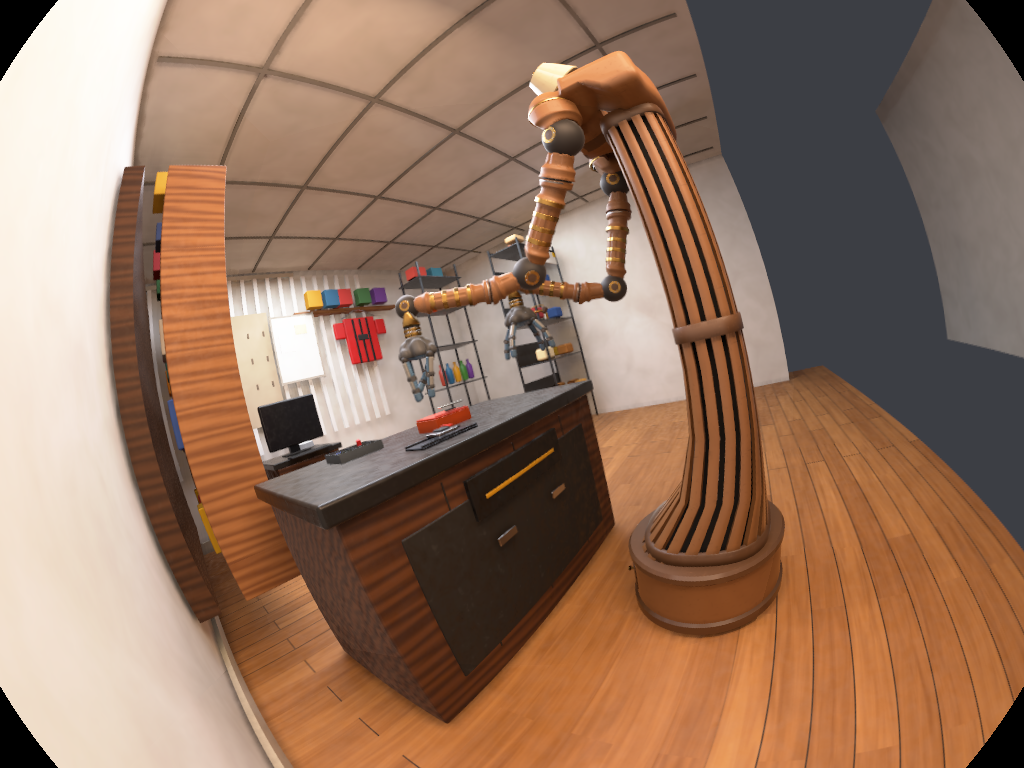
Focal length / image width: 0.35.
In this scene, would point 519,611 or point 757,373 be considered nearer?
point 519,611

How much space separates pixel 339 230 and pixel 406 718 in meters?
4.127

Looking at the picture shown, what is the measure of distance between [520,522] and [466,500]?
27.9 cm

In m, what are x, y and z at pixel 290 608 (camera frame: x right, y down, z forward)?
(-1.304, 1.322, 1.535)

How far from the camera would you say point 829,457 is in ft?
5.107

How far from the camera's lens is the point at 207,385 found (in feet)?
3.730

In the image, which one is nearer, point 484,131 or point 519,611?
point 519,611

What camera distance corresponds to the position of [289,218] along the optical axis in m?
2.729

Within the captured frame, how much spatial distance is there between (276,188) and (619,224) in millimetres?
2729

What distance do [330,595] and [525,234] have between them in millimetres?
5262

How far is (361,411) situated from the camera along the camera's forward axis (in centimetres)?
449.1

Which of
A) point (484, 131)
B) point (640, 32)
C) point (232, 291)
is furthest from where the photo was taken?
point (232, 291)

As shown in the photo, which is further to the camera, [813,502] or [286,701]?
[813,502]

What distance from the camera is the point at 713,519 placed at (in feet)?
2.971

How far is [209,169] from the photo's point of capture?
3.701 ft

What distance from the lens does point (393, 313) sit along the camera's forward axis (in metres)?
5.188

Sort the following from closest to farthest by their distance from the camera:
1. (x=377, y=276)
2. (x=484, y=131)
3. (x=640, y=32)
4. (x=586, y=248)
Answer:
(x=640, y=32) → (x=484, y=131) → (x=586, y=248) → (x=377, y=276)

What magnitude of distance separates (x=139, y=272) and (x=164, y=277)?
640 mm

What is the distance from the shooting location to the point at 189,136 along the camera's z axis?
1180 millimetres

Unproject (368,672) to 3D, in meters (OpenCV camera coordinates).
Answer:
(-0.575, 1.155, 1.026)

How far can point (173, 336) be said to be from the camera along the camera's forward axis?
3.354 ft

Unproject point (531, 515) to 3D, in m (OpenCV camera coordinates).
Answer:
(0.073, 0.489, 1.273)

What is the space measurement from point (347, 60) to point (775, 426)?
12.916 feet
